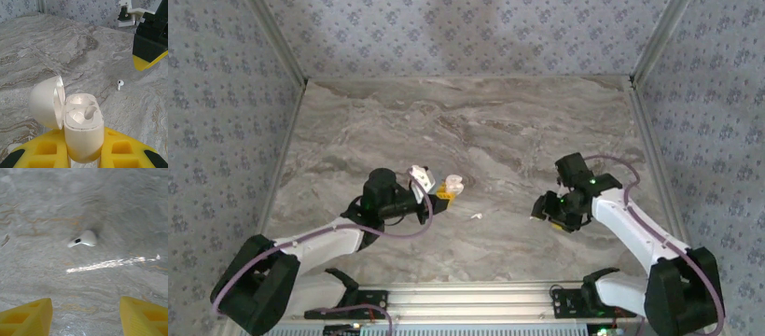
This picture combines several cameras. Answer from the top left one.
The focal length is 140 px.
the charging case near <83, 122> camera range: 0.069 m
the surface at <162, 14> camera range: 0.233 m
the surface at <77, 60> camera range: 0.404 m
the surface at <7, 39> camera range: 0.466 m
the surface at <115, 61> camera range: 0.417 m
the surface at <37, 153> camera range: 0.063 m
